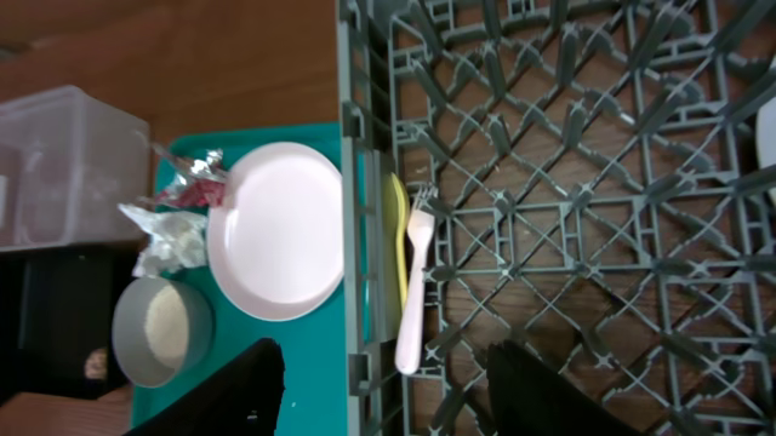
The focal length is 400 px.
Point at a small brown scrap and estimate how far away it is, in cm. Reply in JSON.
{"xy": [98, 362], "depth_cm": 48.8}
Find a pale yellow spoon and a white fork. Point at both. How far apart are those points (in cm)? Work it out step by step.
Pale yellow spoon: pixel (399, 236), depth ≈ 34.3 cm
White fork: pixel (415, 291), depth ≈ 33.1 cm
Gap across the image ≈ 4.7 cm
Depth gap = 34.3 − 33.1 = 1.2 cm
Total distance = √(gap across the image² + depth gap²) = √(4.7² + 1.2²) = 4.9 cm
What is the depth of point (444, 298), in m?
0.350
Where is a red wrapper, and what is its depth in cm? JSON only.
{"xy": [195, 182], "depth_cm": 42.8}
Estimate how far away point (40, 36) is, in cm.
66.5
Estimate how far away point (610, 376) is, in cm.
30.0
